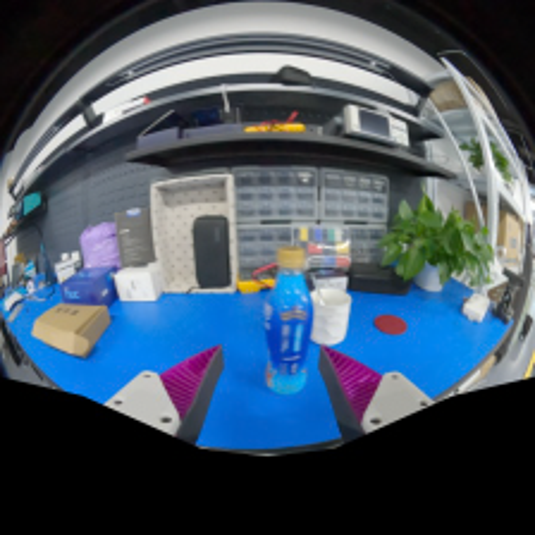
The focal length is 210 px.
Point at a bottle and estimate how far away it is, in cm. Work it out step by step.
Location: (287, 328)
Edge pixels: (266, 320), (311, 320)
Size in pixels = 311 - 266 = 45 px
Actual size: about 5.4 cm
Distance from the camera = focal length * actual size / size in pixels = 210 * 5.4 / 45 = 25.2 cm
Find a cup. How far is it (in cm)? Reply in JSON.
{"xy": [333, 314], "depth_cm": 35.4}
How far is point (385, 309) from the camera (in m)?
0.497
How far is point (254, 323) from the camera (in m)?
0.469
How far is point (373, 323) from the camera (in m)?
0.441
